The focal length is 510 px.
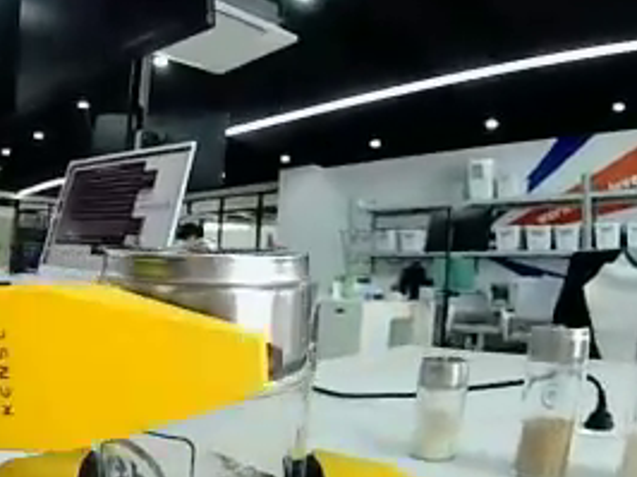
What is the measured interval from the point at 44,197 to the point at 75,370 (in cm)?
646.8

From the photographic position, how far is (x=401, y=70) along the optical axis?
179.96 inches

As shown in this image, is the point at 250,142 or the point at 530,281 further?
the point at 250,142

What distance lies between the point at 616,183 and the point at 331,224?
10.846ft

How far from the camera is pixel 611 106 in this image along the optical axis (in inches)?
175.47

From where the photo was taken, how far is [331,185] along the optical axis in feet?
19.857

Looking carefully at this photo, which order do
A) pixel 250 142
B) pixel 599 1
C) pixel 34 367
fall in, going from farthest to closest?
pixel 250 142
pixel 599 1
pixel 34 367

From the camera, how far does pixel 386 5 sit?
3561mm

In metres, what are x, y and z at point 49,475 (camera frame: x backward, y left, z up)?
(-0.081, 0.050, -0.048)

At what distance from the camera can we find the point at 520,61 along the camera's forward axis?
3.519 metres

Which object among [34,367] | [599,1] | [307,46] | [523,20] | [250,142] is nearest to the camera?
[34,367]

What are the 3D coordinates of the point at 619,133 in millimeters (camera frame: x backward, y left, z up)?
(-4584, -3242, 1040)

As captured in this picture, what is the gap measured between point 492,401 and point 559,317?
69.0 centimetres

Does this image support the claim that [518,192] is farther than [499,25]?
Yes

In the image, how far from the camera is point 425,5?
353.9 cm

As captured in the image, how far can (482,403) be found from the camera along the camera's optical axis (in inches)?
24.50

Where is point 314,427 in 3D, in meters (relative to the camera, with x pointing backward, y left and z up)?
(-0.505, -0.003, -0.197)

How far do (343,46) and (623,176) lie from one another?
310.6cm

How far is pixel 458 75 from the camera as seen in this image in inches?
150.55

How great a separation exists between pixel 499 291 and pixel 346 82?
2.605m

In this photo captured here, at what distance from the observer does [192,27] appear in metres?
0.638

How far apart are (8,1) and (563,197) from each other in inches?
210.67

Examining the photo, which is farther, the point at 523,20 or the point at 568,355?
the point at 523,20
